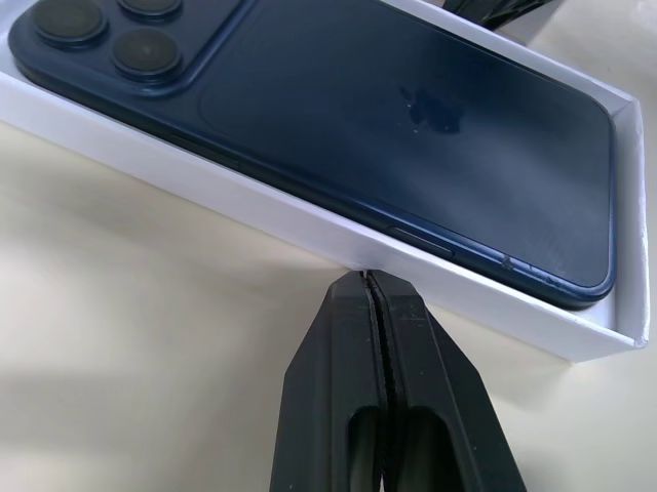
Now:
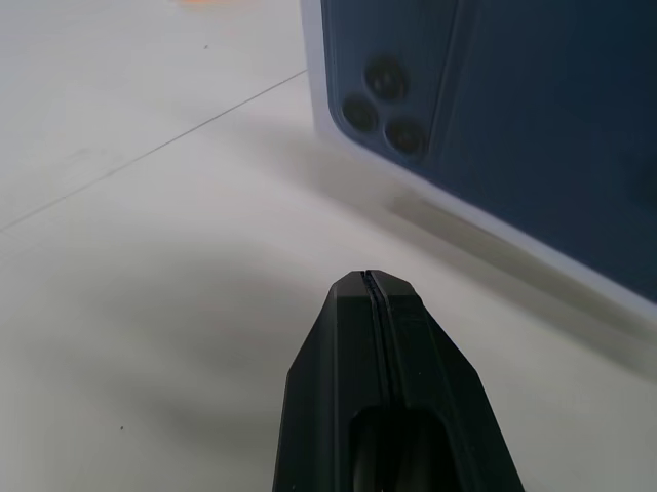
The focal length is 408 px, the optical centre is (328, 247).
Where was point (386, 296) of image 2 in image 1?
on the gripper
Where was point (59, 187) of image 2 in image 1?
out of view
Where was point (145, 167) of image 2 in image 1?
out of view
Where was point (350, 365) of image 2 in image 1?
on the gripper
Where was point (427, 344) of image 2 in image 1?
on the gripper
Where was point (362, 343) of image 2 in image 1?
on the gripper
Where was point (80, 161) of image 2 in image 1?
out of view
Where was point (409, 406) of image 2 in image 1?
on the gripper
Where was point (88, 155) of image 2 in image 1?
out of view
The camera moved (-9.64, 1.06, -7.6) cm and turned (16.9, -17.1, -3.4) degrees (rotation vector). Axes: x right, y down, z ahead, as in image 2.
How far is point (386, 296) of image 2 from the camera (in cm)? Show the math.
In image 1: it moves with the camera, so can't triangulate
Depth by eye ≈ 7.6 cm
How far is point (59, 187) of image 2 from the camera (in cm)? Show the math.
In image 1: out of view, so can't triangulate
Depth by eye ≈ 22.3 cm
